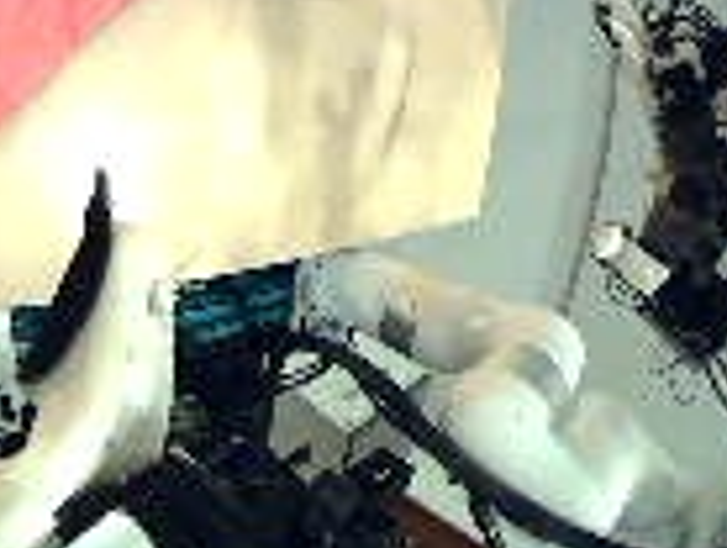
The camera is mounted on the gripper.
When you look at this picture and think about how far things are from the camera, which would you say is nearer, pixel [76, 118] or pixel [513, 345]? pixel [76, 118]
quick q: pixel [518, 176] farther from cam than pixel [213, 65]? yep
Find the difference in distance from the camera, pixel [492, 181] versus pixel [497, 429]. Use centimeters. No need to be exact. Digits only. 85
